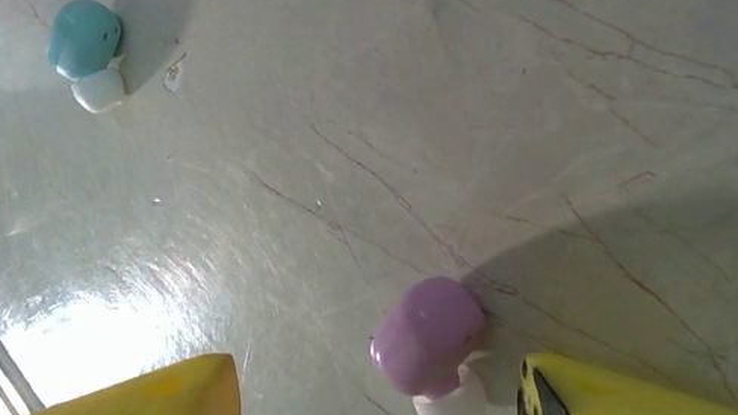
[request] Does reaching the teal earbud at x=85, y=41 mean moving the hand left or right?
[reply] left
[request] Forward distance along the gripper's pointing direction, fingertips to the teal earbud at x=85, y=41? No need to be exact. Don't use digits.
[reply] seven centimetres
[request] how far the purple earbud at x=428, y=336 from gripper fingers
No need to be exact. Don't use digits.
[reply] one centimetre
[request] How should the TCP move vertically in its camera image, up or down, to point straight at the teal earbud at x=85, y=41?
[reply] up
